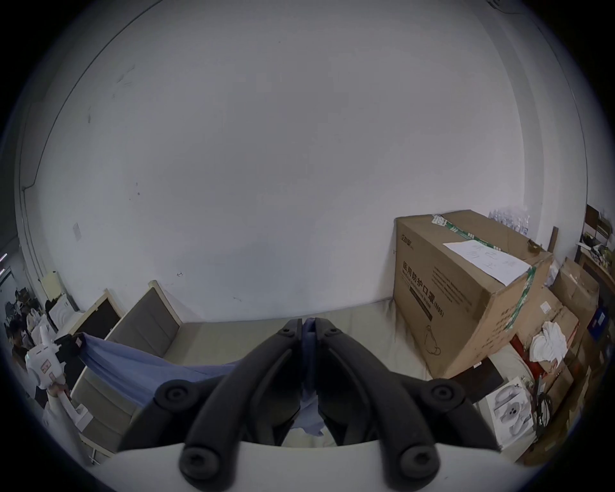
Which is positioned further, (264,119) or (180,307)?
(180,307)

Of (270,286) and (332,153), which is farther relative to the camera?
(270,286)

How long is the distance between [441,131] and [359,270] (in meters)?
0.855

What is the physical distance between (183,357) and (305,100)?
148.2 centimetres

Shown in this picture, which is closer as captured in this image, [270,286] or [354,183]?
[354,183]

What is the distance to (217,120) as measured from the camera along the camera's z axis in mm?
614

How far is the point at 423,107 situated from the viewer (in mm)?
574

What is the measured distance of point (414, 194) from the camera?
77.1 centimetres

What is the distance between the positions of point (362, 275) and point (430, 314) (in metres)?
0.426

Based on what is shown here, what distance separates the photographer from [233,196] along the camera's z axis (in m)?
0.764

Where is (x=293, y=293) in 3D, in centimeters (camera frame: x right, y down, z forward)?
(-7.7, 26.1, 98.5)

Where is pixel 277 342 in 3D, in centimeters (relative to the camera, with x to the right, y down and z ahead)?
(-1.4, 4.7, 8.0)

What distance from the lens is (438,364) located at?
487mm

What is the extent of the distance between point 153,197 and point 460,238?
4.808 feet

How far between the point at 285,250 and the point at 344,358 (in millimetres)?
824

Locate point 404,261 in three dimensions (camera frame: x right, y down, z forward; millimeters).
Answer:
(478, 75, 816)

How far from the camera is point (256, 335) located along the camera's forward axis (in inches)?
36.76

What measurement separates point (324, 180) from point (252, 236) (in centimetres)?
42.3

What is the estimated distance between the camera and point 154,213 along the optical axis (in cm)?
77.2

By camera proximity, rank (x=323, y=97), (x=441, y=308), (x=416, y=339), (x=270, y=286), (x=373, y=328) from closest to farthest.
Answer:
(x=441, y=308) < (x=323, y=97) < (x=416, y=339) < (x=373, y=328) < (x=270, y=286)

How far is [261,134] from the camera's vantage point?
2.152 feet

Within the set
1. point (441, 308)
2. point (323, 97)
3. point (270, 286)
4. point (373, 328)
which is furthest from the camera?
point (270, 286)

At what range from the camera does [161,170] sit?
2.234ft
